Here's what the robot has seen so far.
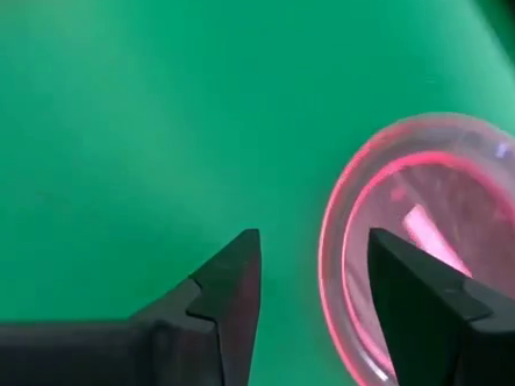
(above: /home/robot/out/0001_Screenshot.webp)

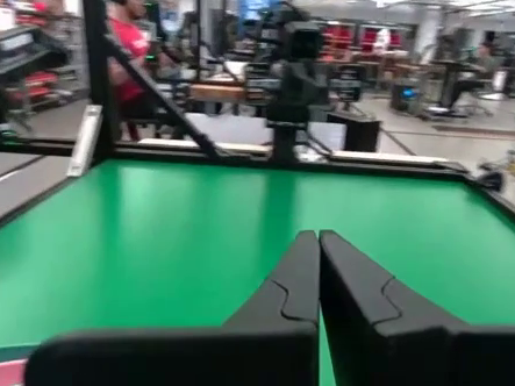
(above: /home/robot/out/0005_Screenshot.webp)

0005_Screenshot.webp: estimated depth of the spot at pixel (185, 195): 62.5 centimetres.
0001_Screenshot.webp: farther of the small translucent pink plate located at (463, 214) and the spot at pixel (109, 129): The small translucent pink plate located at (463, 214).
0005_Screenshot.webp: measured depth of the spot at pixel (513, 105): 491.2 centimetres.
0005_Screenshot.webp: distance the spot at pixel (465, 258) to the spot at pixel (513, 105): 562.2 centimetres.
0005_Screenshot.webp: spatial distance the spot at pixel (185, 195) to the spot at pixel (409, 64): 536.9 centimetres.
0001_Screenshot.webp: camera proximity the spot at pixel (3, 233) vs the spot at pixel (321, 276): The spot at pixel (3, 233).
